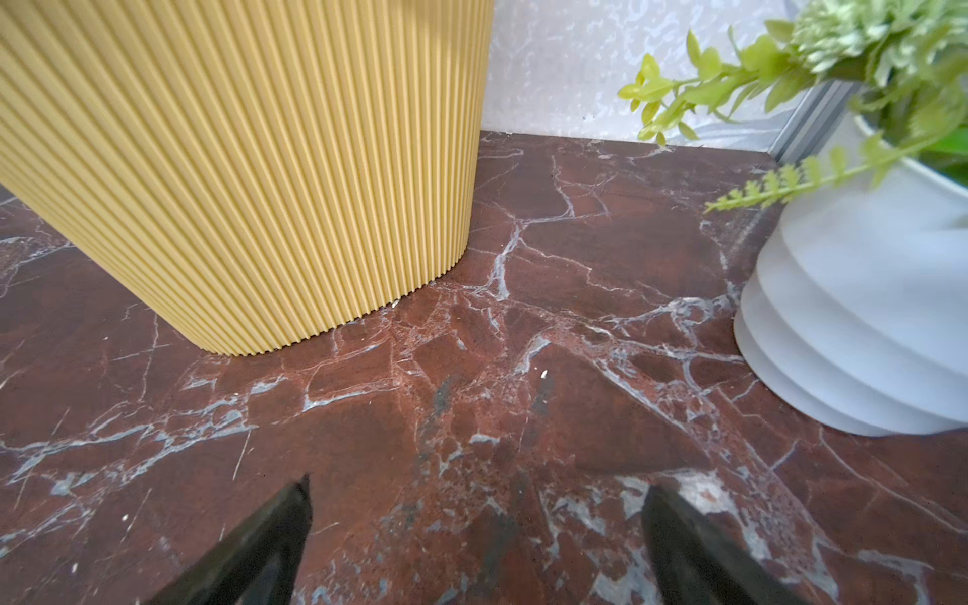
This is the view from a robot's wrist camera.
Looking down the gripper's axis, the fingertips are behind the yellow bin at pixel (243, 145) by 7 centimeters.
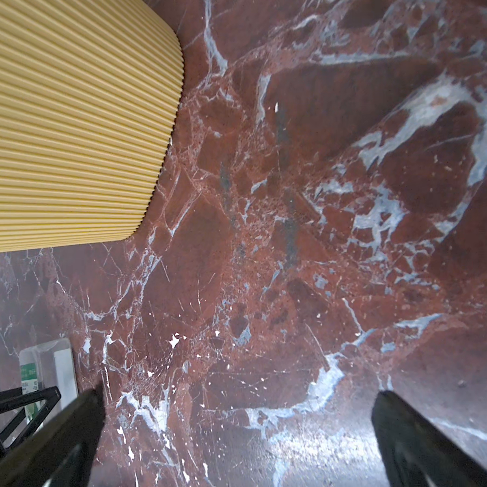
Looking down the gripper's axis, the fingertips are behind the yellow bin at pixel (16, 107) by 10 centimeters.
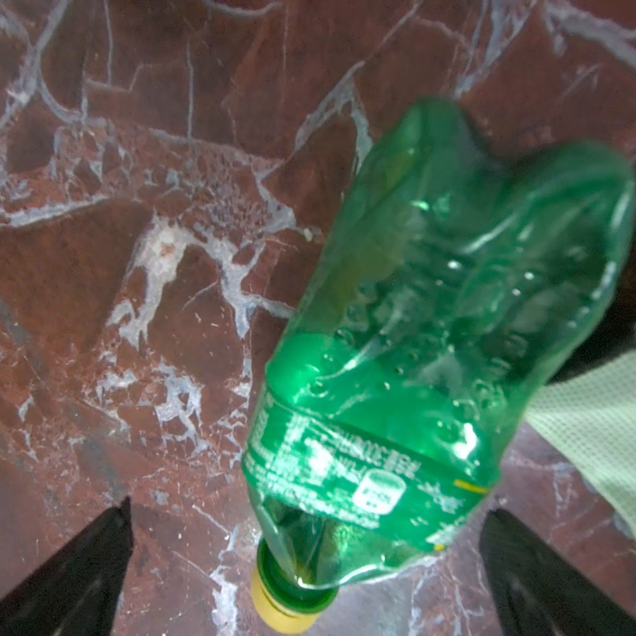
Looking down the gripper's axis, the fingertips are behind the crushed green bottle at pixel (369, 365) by 1 centimeter.
